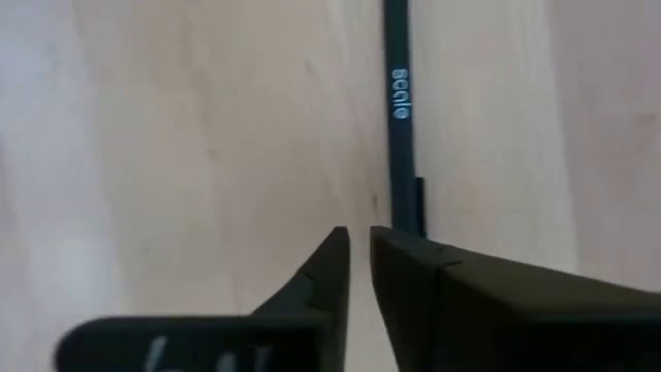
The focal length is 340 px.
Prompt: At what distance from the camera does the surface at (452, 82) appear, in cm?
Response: 12.8 cm

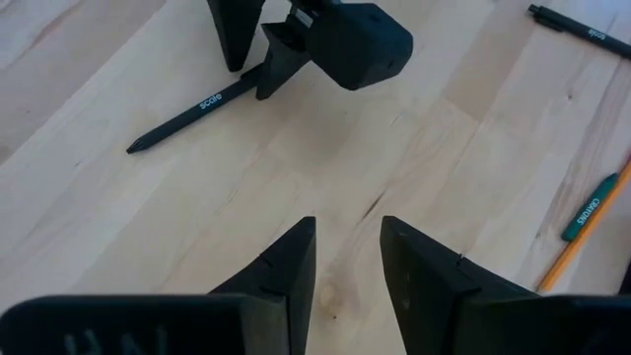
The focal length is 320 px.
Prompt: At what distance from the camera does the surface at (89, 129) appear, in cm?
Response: 23.8 cm

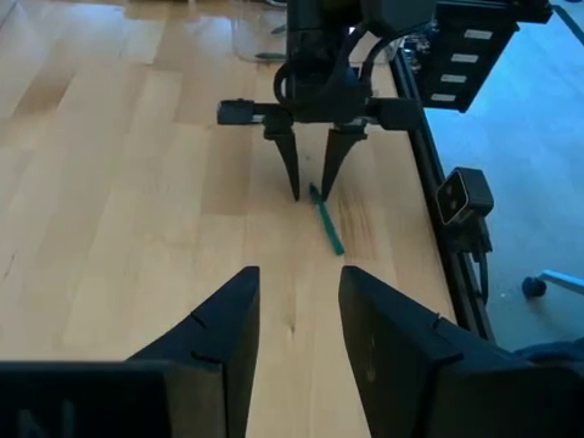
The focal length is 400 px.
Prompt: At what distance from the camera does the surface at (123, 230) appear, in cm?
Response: 36.6 cm

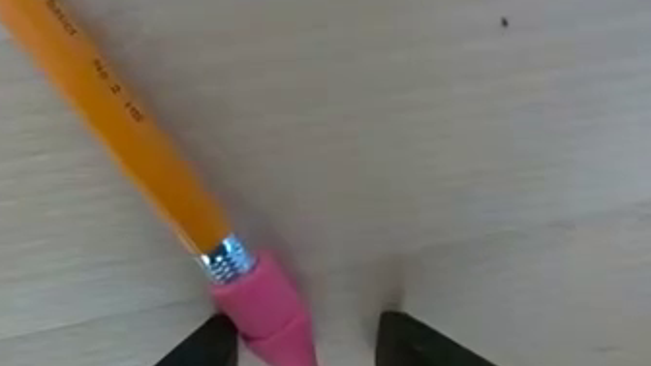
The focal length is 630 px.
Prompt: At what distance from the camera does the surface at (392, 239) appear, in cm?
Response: 10.3 cm

